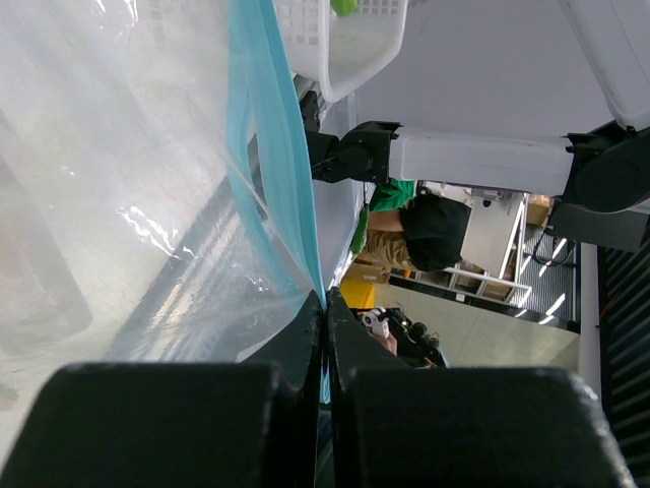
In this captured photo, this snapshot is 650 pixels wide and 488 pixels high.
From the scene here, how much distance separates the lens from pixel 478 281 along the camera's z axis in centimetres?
414.1

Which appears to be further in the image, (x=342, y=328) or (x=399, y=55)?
(x=399, y=55)

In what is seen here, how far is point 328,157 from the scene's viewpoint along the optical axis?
497mm

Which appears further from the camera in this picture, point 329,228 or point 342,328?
point 329,228

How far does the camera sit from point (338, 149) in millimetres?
489

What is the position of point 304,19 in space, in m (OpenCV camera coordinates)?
(-0.017, -0.177, 0.320)

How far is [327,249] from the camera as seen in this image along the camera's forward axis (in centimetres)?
85.6

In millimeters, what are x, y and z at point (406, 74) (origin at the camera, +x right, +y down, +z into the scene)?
(154, -311, 747)

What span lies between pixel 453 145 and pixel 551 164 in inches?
4.10

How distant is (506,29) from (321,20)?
18.02 inches

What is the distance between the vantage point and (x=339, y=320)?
4.24 inches

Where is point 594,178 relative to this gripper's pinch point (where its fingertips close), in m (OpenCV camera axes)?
(0.275, -0.080, 0.248)

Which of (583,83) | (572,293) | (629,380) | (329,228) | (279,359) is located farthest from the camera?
(572,293)

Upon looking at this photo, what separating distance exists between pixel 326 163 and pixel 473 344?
418.3cm

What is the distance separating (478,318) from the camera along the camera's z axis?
416.5cm

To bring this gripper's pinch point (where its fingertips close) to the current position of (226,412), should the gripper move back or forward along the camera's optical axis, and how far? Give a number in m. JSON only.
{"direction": "back", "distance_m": 0.118}

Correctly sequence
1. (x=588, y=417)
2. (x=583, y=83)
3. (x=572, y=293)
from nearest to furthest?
(x=588, y=417), (x=583, y=83), (x=572, y=293)

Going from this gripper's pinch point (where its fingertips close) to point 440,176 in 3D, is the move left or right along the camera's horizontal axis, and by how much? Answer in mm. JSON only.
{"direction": "right", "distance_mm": 138}

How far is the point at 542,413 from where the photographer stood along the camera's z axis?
0.03 m

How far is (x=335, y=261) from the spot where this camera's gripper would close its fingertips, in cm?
80.2

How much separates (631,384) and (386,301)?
2203 mm

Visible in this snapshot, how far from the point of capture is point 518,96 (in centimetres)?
70.3

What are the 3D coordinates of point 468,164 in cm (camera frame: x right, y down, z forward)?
(16.4, -8.7, 45.3)

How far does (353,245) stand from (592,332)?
391.3cm

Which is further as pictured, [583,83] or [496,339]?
[496,339]

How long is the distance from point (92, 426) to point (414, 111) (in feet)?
2.77

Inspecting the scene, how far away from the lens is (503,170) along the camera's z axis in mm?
442
